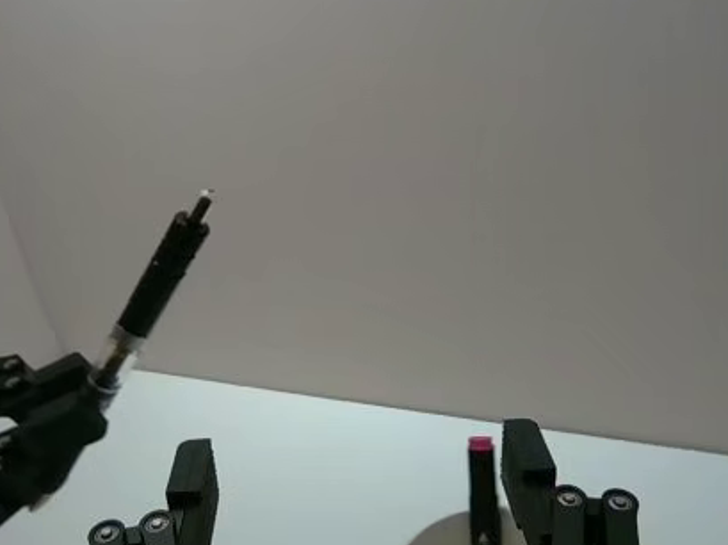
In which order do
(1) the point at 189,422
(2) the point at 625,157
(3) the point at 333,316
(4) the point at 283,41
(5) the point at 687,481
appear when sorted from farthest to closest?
(1) the point at 189,422, (3) the point at 333,316, (4) the point at 283,41, (5) the point at 687,481, (2) the point at 625,157

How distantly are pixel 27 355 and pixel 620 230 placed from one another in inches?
31.79

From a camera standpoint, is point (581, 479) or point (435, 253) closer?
point (581, 479)

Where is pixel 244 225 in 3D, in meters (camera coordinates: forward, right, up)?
(0.702, -0.120, 0.048)

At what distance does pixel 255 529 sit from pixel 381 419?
162 mm

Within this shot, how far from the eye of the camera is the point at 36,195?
87.6 centimetres

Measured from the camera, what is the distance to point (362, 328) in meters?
0.680

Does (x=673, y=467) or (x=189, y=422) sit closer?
(x=673, y=467)

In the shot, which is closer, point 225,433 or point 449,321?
point 449,321

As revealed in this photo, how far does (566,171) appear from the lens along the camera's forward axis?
50.7cm

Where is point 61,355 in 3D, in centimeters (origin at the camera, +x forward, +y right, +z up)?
(100.8, -44.0, -12.0)

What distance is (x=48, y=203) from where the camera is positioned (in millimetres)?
871

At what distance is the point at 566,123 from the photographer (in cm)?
49.2

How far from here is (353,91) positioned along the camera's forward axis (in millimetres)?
569

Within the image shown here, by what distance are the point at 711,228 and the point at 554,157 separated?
0.114m

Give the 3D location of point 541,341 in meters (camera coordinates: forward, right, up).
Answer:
(0.581, 0.145, -0.056)

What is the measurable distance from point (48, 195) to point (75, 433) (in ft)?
2.331

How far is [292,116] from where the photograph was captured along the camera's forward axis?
61.3 cm

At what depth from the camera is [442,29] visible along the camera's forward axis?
1.666 ft

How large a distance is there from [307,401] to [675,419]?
0.359 meters

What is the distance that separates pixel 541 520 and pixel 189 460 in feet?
0.256

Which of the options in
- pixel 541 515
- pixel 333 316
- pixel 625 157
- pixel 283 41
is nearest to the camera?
pixel 541 515

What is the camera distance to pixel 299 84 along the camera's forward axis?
0.594 m
